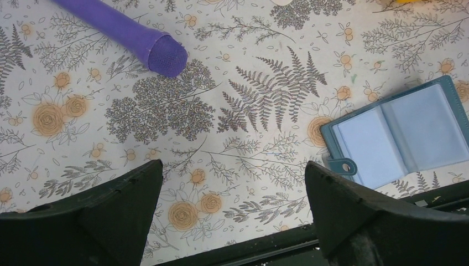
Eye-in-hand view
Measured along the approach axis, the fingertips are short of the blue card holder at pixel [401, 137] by 10.6 cm.
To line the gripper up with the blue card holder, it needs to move 20.9 cm to the right.
